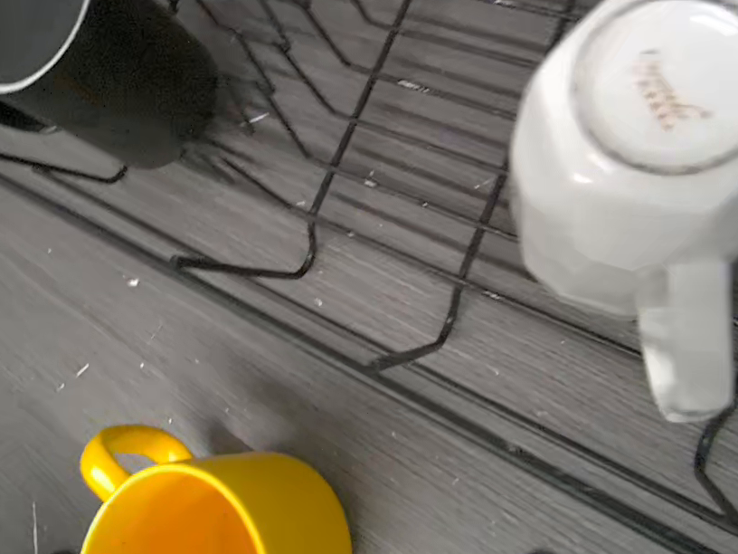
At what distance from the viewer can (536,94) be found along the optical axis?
0.574 feet

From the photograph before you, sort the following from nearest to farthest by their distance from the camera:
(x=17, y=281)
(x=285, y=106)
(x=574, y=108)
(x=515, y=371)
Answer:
(x=574, y=108)
(x=515, y=371)
(x=285, y=106)
(x=17, y=281)

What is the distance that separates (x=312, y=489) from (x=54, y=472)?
0.177 meters

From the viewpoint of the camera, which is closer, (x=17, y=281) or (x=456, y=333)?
(x=456, y=333)

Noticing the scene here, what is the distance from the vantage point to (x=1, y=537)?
34.9 cm

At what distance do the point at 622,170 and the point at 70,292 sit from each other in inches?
12.99

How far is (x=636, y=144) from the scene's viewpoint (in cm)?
16.0

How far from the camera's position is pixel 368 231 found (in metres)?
0.318

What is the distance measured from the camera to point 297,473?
27.1 cm

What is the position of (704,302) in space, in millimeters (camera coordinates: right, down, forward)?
(93, 6, 184)

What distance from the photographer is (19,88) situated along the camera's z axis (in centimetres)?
24.3

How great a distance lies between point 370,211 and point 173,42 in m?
0.129

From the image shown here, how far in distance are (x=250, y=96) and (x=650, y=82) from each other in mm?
244

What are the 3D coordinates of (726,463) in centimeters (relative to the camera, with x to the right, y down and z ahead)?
(14.0, 6.8, 26.4)

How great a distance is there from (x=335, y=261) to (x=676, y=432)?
0.167 metres

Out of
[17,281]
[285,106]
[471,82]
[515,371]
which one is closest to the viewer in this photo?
[515,371]

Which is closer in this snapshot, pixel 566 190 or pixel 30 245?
pixel 566 190

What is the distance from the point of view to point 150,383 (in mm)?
341

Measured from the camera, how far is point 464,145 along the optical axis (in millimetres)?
311

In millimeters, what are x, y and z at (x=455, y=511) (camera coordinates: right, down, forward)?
(36, 97, 287)

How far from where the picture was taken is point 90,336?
35.8cm

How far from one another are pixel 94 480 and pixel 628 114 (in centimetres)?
22.9
